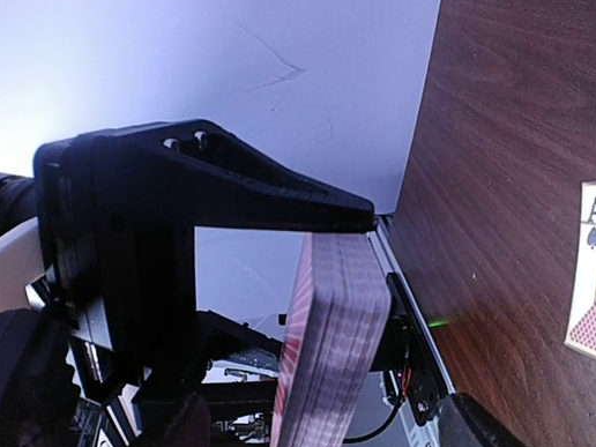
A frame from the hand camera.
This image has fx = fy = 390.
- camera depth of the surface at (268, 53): 45 cm.
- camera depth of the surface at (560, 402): 19 cm.
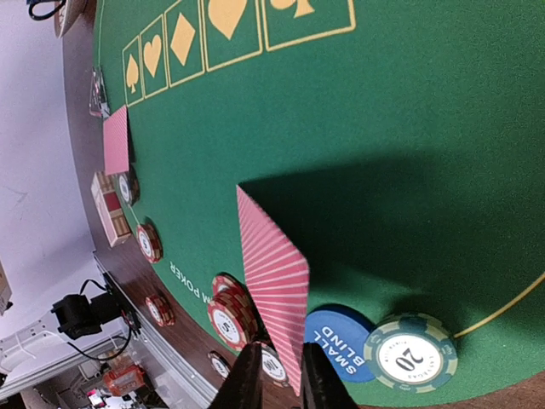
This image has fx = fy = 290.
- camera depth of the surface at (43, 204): 56 cm.
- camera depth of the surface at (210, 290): 21 cm.
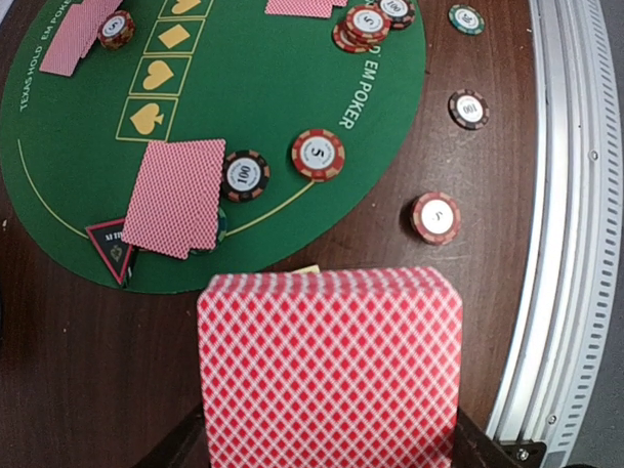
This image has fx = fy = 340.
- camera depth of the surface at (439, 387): 7 cm.
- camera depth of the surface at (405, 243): 27 cm.
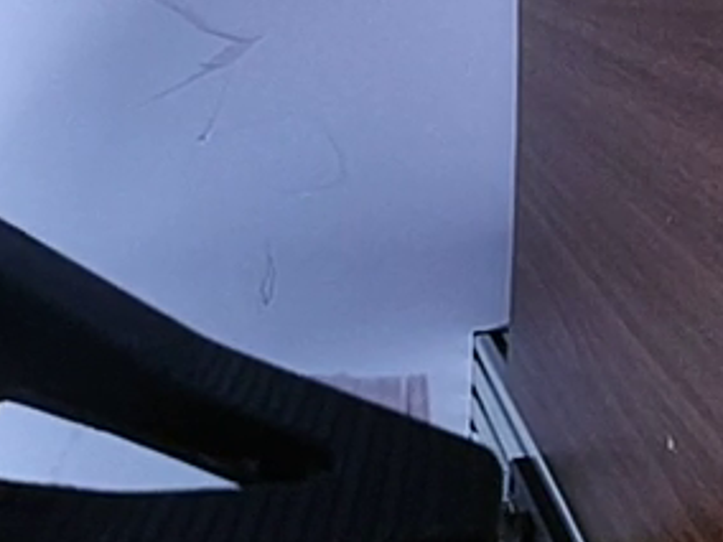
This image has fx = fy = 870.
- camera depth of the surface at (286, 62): 49 cm.
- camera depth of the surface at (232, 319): 56 cm.
